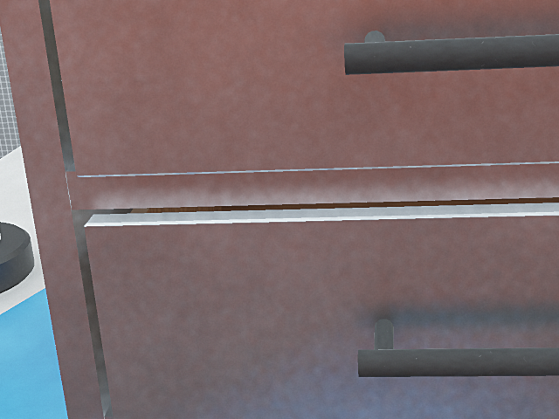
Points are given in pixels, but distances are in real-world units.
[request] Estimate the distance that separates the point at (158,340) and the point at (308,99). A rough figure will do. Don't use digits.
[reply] Thirteen centimetres.
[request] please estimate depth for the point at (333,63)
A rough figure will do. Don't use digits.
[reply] Thirty-seven centimetres.
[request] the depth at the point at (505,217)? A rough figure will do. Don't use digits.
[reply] Thirty-eight centimetres.
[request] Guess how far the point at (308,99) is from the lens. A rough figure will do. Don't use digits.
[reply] Thirty-seven centimetres.
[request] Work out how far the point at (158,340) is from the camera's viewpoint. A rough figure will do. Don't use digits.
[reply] Forty-two centimetres.
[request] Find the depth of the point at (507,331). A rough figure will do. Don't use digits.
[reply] Forty centimetres.
